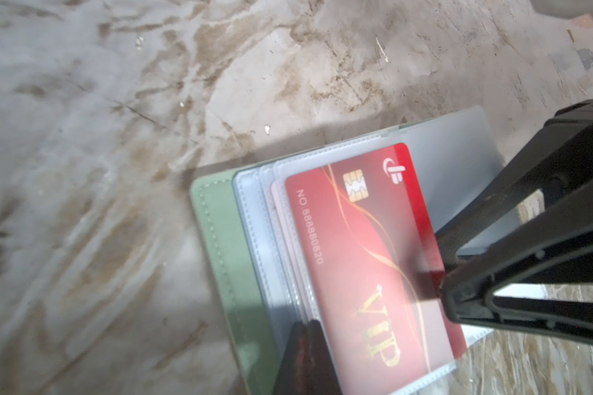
Getting the fingertips onto the mint-green card holder at (221, 235) requires moving 0.03 m left, 0.03 m up and 0.02 m forward.
